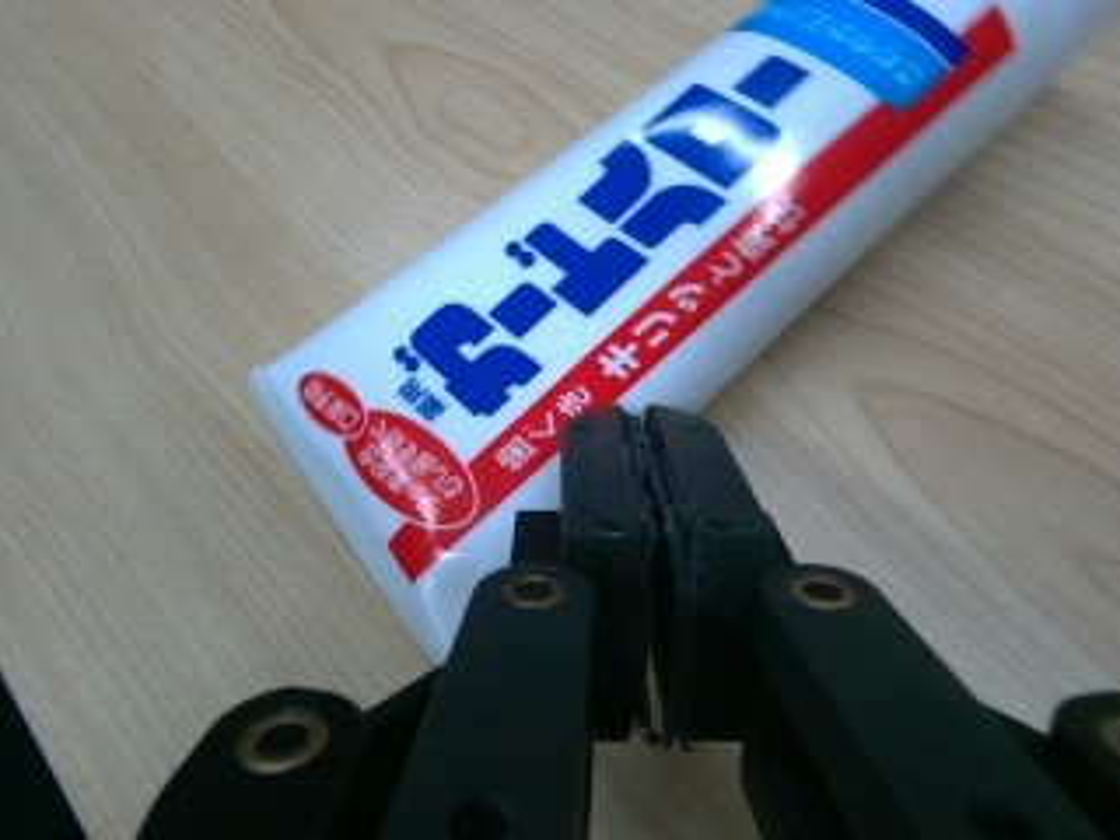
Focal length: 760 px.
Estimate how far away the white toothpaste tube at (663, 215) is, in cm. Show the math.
Actual size ≈ 4.3 cm
Endpoints: (588, 135), (775, 333)
Size in the image = √((775 − 588)² + (333 − 135)²) = 272 px
Depth = focal length × actual size ÷ size in the image = 760 × 4.3 ÷ 272 = 12.0 cm
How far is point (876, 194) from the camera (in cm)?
11.5
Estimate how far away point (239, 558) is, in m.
0.127
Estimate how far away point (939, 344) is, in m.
0.125
